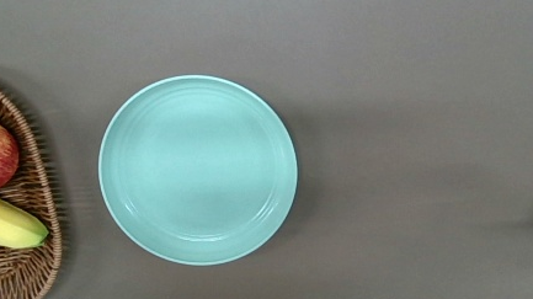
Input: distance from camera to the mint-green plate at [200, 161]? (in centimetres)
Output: Roughly 49.4 centimetres from the viewpoint.
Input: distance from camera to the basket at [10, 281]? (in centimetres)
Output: Roughly 51.3 centimetres from the viewpoint.
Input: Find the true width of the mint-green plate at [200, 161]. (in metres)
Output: Probably around 0.198 metres.
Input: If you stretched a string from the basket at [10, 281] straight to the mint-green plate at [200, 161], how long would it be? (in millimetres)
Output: 247 millimetres
